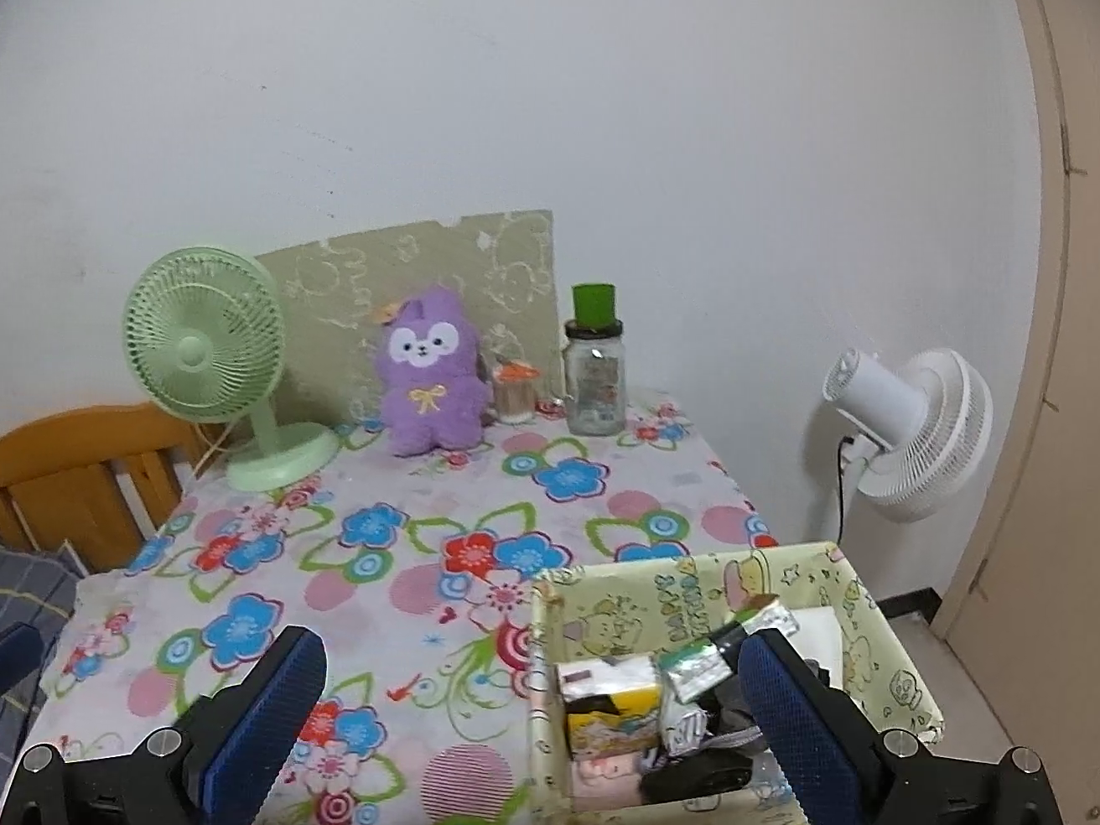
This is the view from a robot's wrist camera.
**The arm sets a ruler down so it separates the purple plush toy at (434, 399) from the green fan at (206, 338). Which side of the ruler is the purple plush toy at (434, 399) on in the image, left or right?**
right

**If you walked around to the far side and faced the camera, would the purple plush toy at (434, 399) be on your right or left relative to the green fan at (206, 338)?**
left

